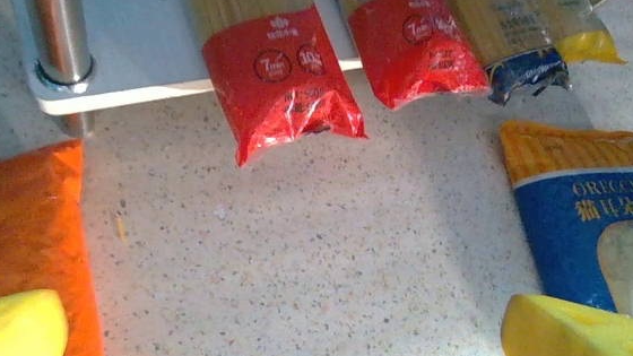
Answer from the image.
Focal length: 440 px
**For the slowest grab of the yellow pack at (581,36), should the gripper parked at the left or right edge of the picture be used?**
left

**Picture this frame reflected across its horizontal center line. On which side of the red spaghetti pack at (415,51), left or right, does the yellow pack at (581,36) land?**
right

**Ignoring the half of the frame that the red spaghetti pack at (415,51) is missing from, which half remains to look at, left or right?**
right

